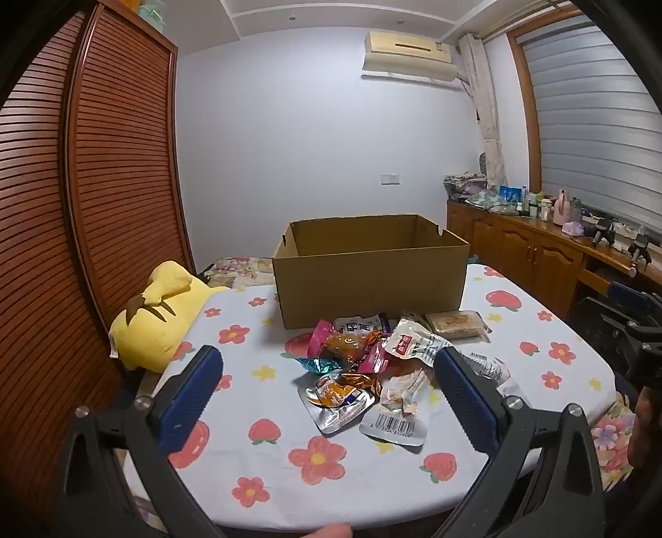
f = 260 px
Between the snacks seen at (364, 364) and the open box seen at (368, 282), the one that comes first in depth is the snacks.
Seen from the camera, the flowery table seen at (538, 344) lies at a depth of 284 mm.
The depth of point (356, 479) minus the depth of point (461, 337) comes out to -160 mm.
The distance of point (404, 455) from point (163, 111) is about 1480 mm.
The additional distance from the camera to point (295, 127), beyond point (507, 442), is 1805 mm.
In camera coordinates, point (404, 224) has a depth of 566 mm.
